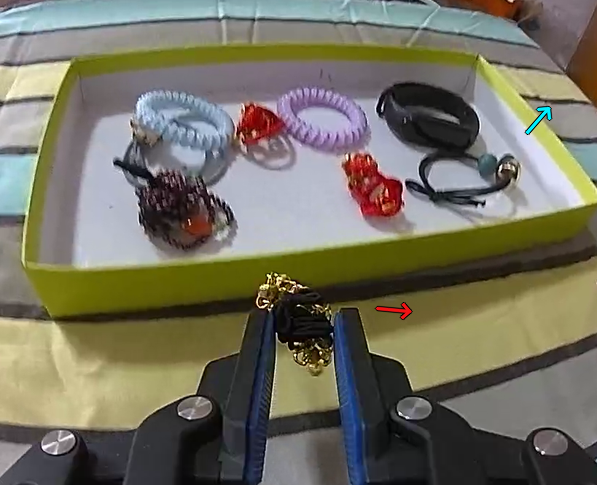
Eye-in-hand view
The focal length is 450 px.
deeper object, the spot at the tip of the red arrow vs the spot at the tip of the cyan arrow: spot at the tip of the cyan arrow
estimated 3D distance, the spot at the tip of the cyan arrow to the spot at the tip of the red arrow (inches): 10.0
